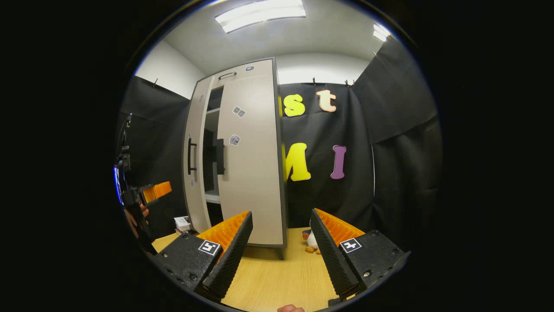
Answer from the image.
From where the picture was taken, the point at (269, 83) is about 45.9 cm away.
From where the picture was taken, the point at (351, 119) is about 93.9 cm away.
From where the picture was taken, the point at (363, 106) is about 90.3 cm away.
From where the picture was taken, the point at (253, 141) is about 47.6 cm away.
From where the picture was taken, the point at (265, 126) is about 46.9 cm away.
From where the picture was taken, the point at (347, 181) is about 94.4 cm away.
